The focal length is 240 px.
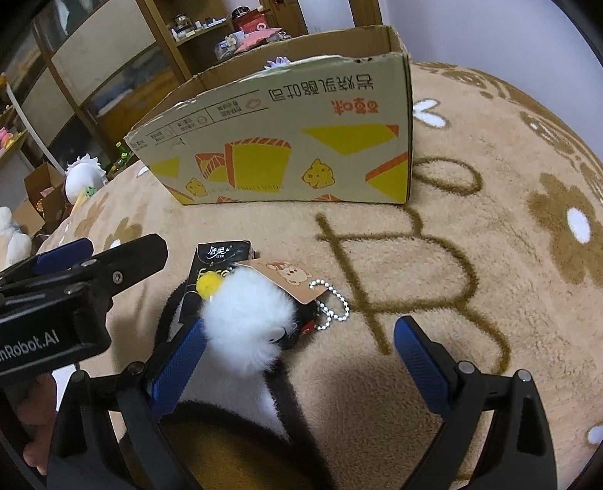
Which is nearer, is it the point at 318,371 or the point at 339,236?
the point at 318,371

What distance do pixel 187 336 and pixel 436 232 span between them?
16.0 centimetres

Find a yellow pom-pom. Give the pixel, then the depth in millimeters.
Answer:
(208, 285), 118 millimeters

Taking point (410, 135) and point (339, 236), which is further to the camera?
point (339, 236)

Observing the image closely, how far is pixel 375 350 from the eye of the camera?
12.1 centimetres

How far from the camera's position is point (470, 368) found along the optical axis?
60mm

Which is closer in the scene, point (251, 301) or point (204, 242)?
point (251, 301)

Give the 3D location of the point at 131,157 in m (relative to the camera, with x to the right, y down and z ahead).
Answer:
(-0.820, -0.428, 0.874)

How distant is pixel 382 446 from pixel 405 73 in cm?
19.0

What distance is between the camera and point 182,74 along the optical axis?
0.901 m

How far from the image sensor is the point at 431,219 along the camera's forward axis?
0.151 metres

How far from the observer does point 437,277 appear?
12.9 cm

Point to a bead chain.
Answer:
[333,308]

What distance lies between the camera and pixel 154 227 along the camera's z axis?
24.5 centimetres

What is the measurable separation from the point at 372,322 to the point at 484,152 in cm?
19.0

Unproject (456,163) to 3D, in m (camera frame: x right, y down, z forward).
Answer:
(0.133, -0.071, 0.164)

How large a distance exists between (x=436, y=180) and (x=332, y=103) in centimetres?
10.8

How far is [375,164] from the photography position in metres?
0.140

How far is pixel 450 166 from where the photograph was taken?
0.539ft
